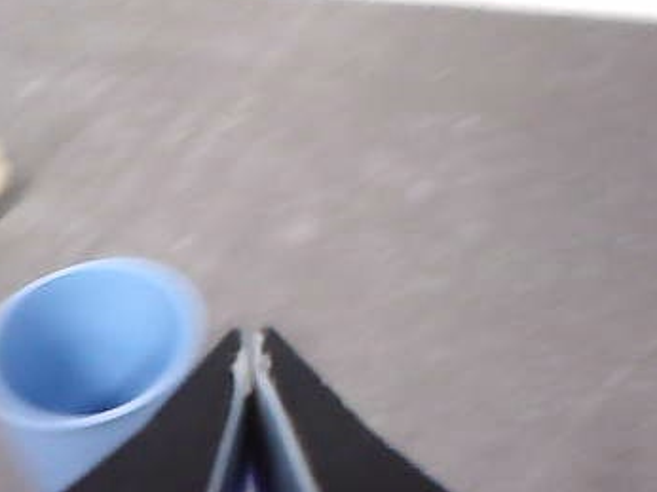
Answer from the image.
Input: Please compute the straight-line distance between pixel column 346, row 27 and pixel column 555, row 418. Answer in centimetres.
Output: 43.0 cm
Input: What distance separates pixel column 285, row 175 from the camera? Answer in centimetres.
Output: 58.3 cm
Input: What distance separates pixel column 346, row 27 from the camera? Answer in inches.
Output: 29.4 in
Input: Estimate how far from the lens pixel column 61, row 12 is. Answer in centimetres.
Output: 78.1 cm
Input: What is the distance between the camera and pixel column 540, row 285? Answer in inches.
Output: 19.6 in
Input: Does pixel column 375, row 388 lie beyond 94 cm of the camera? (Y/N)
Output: N
